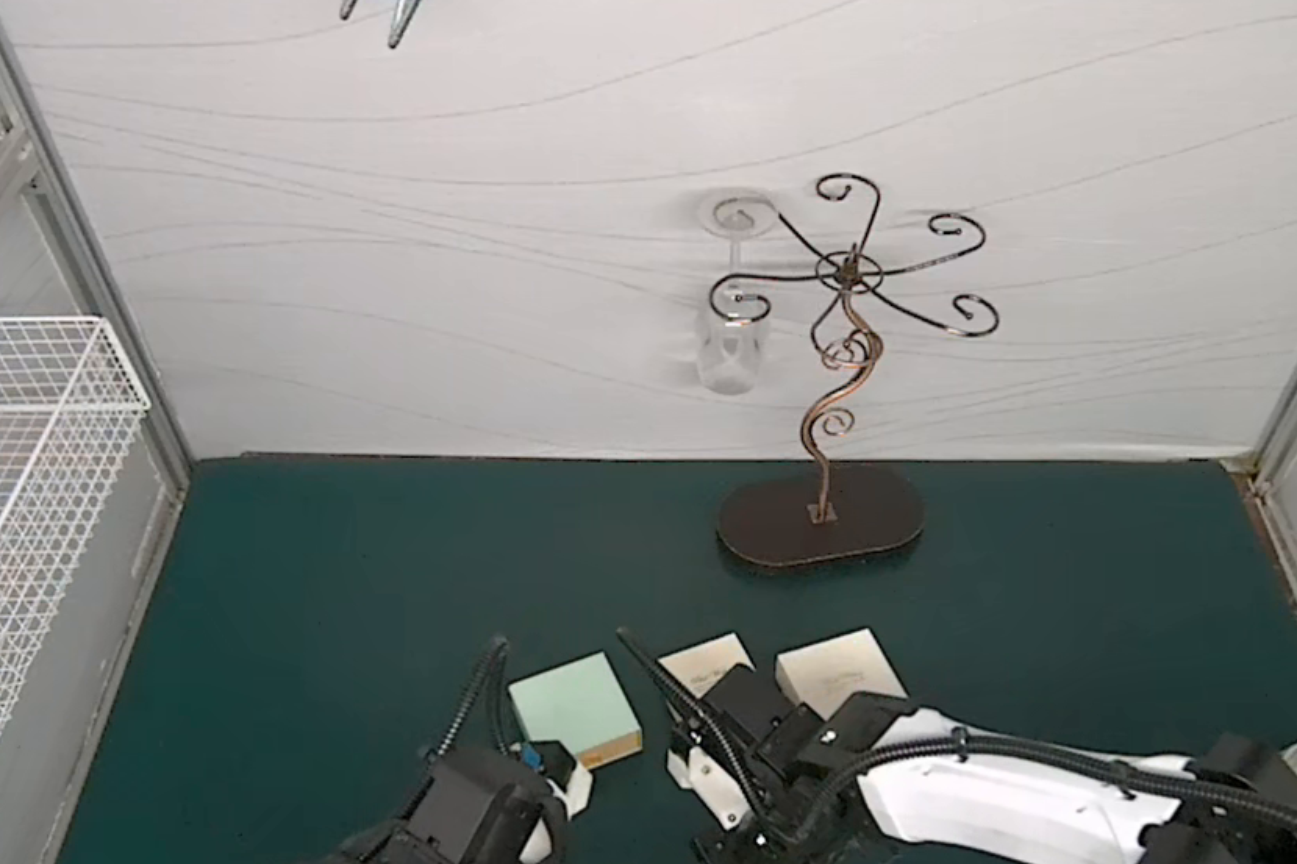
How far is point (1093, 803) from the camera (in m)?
0.543
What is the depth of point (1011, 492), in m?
1.197
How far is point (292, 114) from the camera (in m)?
0.963
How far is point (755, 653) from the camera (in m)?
1.041
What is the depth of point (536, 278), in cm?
112.6
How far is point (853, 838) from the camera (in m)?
0.665
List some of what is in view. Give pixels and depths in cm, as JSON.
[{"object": "bronze swirl jewelry stand", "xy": [853, 316], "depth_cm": 98.8}]
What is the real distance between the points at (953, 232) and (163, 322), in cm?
75.1
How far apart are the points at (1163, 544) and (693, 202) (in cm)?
61.1
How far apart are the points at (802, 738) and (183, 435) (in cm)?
83.9
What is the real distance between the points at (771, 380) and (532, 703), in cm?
37.2
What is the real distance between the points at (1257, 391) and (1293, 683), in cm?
31.6
